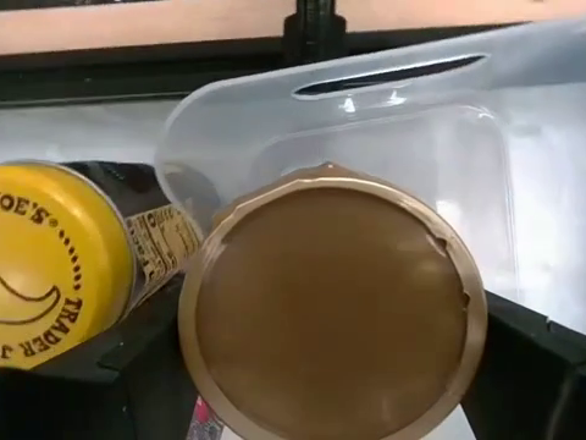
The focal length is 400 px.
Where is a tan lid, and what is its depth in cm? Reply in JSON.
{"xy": [332, 304], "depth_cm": 7.8}
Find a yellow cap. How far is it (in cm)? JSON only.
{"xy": [11, 264], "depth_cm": 8.7}
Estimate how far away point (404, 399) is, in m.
0.08
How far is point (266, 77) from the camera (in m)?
0.16
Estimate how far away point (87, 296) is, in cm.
8.9
